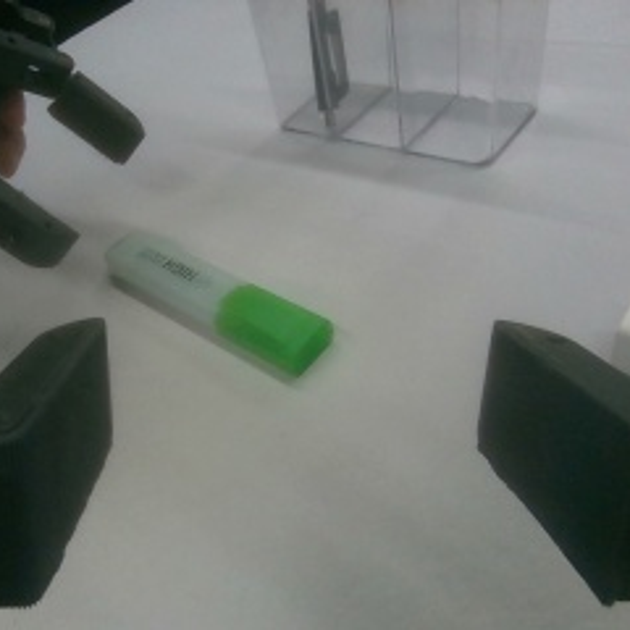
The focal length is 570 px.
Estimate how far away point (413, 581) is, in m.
0.149
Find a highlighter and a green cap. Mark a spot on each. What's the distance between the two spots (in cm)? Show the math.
Highlighter: at (221, 305), depth: about 22.2 cm
Green cap: at (284, 334), depth: about 20.4 cm
Gap across the image: about 2.5 cm
Depth gap = 22.2 - 20.4 = 1.8 cm
Total distance = sqrt(gap across the image^2 + depth gap^2) = sqrt(2.5^2 + 1.8^2) = 3.1 cm
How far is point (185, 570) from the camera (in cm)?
16.7
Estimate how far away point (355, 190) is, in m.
0.275
